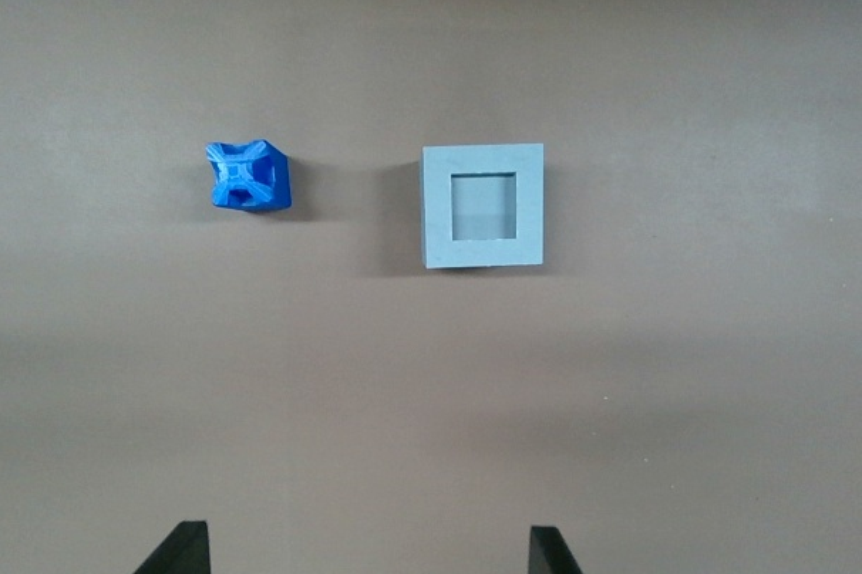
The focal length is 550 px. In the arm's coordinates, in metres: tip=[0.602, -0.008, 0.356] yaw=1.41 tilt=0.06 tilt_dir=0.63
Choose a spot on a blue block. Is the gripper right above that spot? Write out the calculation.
Blue block: pixel (251, 171)
Where the gripper would land: (388, 329)
Offset right in the image ≈ -0.095 m
Offset up in the image ≈ 0.132 m
Image right, in the arm's axes = (cos(yaw), sin(yaw)) = (cos(1.41), sin(1.41)) = (0.160, 0.987)
Image up, in the arm's axes = (-sin(yaw), cos(yaw)) = (-0.987, 0.160)
Move = offset right * image right + offset up * image up = -0.095 * (0.160, 0.987) + 0.132 * (-0.987, 0.160) = (-0.145, -0.073) m
Target = tip + move = (0.602, -0.008) + (-0.145, -0.073) = (0.457, -0.081) m
Distance to move = sqrt((-0.145)^2 + (-0.073)^2) = 0.162 m
Lined up (within 0.02 m)? 0.162 >= 0.02, so no
